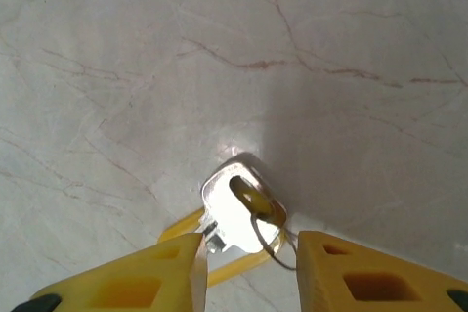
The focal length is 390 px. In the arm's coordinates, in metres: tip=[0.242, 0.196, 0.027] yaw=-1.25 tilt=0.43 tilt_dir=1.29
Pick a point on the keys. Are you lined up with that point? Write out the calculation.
Keys: pixel (241, 215)
Spot straight below the gripper: (268, 225)
Offset right in the image ~ -0.008 m
Offset up in the image ~ 0.002 m
Image right, in the arm's axes = (cos(yaw), sin(yaw)) = (cos(-1.25), sin(-1.25)) = (0.315, -0.949)
Image up, in the arm's axes = (-sin(yaw), cos(yaw)) = (0.949, 0.315)
Move = offset right * image right + offset up * image up = -0.008 * (0.315, -0.949) + 0.002 * (0.949, 0.315) = (-0.001, 0.008) m
New position = tip + move = (0.242, 0.196) + (-0.001, 0.008) = (0.241, 0.204) m
Distance to move = sqrt((-0.001)**2 + 0.008**2) = 0.008 m
Lined up (within 0.02 m)? 0.008 < 0.02, so yes
